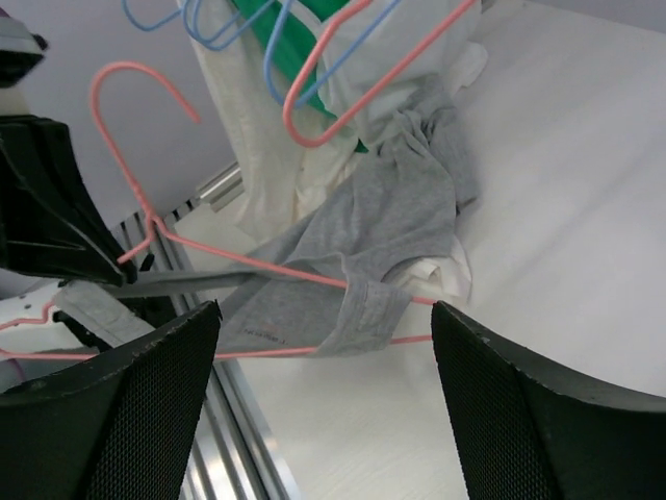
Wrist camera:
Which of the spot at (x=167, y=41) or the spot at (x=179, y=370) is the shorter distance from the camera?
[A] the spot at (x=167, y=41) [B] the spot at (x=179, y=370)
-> B
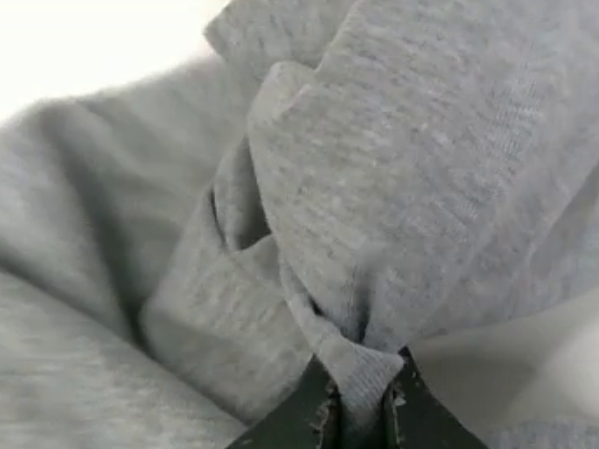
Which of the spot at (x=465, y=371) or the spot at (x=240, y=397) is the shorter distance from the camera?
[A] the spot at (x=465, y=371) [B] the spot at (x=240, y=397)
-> B
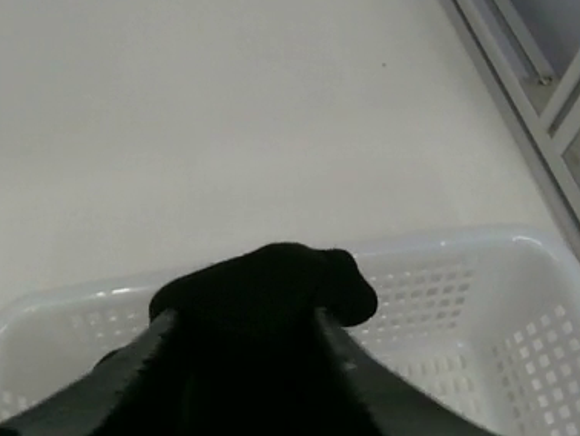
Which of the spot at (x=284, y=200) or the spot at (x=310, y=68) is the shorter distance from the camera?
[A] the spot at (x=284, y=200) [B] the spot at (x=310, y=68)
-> A
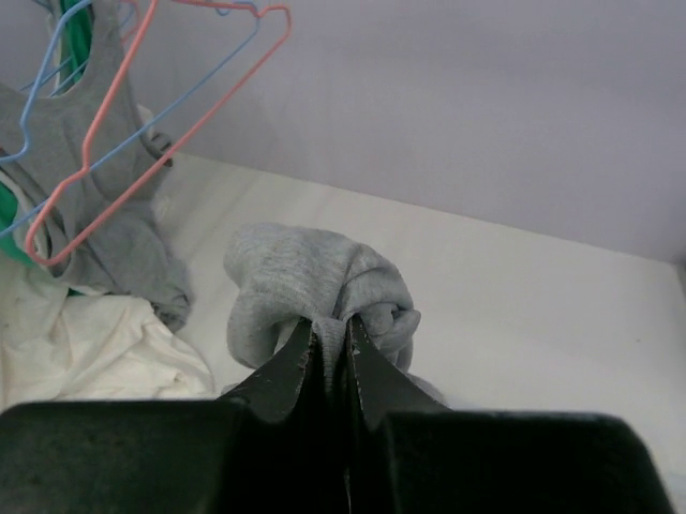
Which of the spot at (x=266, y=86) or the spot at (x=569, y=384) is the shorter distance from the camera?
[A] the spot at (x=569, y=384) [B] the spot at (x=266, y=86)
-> A
